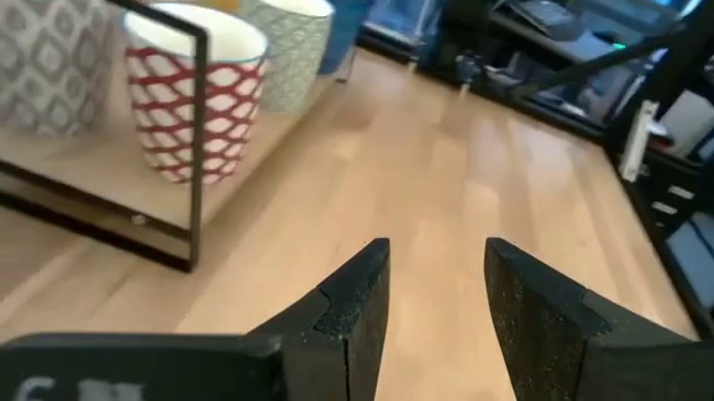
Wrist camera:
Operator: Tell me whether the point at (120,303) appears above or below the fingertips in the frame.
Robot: Below
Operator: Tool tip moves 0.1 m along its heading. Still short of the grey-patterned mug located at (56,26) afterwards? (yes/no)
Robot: Yes
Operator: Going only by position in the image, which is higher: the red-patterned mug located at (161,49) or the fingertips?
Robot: The red-patterned mug located at (161,49)
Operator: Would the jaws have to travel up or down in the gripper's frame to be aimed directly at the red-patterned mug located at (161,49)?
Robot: Up
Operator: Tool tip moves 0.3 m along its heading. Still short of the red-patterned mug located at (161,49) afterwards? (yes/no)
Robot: No
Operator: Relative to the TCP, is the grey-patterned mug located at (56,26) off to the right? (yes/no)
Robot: No
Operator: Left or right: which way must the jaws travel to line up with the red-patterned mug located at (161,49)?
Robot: Left
